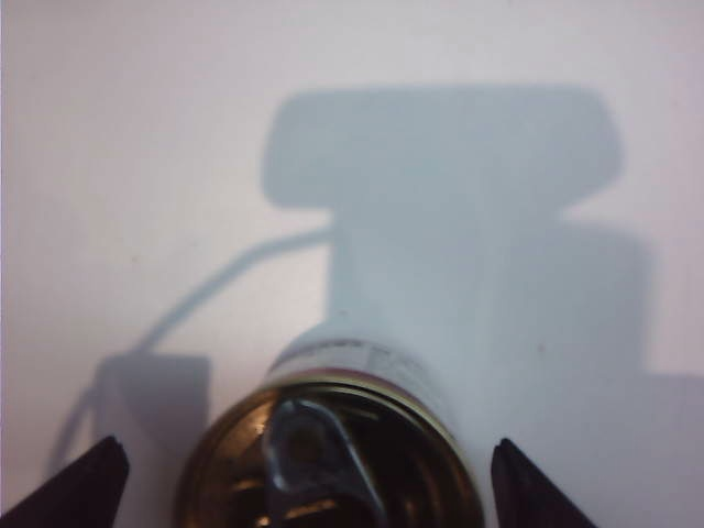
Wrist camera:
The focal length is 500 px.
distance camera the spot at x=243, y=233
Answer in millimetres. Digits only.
122

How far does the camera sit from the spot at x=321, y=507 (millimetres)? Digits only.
84

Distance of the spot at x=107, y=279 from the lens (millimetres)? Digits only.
127

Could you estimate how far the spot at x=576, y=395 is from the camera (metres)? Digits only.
0.116

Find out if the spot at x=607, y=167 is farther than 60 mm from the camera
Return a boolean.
true

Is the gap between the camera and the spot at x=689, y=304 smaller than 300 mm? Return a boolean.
true

